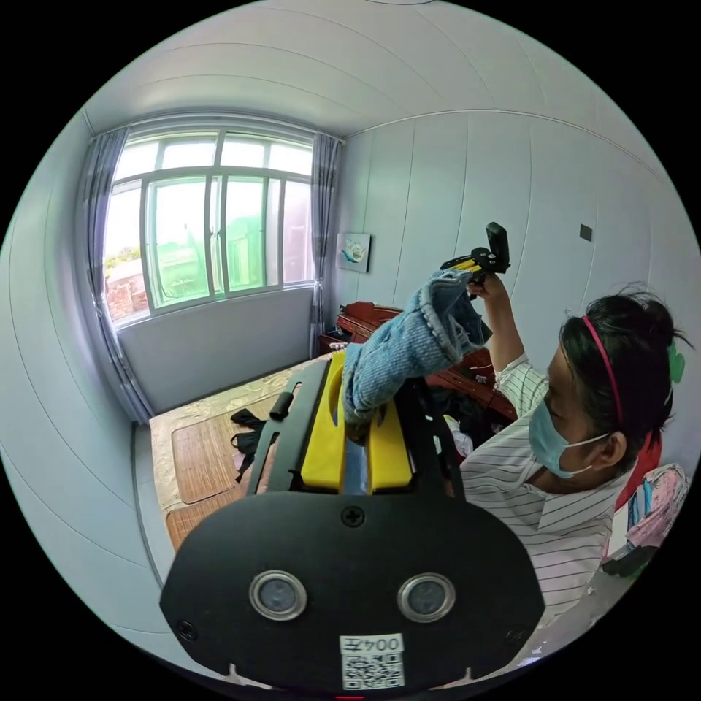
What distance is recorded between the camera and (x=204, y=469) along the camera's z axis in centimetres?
137.2

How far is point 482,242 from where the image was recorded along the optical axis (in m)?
2.09

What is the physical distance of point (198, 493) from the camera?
1.15 metres

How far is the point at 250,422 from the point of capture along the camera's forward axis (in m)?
1.97

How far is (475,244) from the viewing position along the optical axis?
2.16 meters

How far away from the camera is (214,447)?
1.61m
